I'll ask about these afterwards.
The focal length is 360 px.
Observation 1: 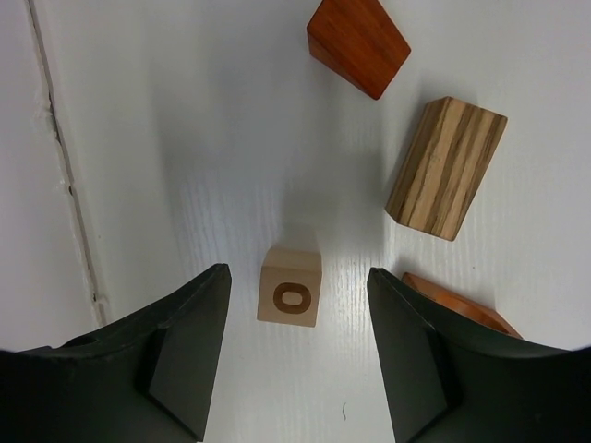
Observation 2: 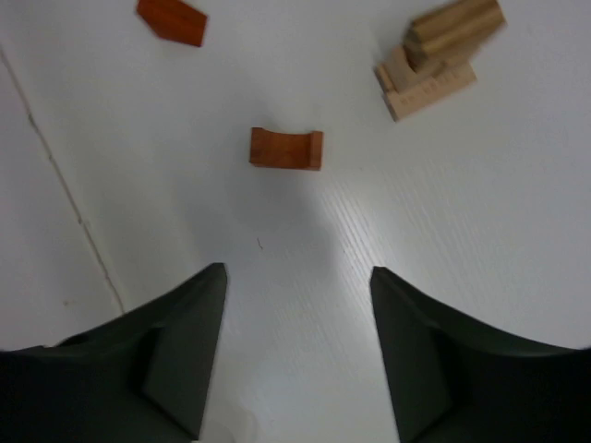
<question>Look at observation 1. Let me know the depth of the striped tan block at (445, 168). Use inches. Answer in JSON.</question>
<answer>{"answer_in": 6.4}</answer>
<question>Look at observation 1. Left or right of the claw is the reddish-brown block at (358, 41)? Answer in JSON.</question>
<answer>{"answer": "right"}</answer>
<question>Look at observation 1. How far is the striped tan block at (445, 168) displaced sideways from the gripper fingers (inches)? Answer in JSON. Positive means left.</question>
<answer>{"left_in": -2.6}</answer>
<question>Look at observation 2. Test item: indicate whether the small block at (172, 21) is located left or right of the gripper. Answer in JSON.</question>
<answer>{"answer": "left"}</answer>
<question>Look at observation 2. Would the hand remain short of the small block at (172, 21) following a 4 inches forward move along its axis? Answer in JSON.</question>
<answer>{"answer": true}</answer>
